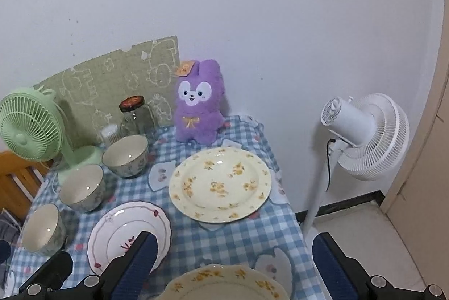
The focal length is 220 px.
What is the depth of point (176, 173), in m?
0.471
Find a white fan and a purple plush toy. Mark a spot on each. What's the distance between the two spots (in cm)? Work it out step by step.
White fan: pixel (369, 128), depth ~ 56.1 cm
Purple plush toy: pixel (198, 119), depth ~ 55.1 cm
Difference in the image plane ~ 48.9 cm
Depth difference = 56.1 - 55.1 = 1.0 cm
Total distance = sqrt(difference in the image plane**2 + depth difference**2) = sqrt(48.9**2 + 1.0**2) = 48.9 cm
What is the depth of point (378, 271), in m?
0.942
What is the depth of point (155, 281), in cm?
33.1
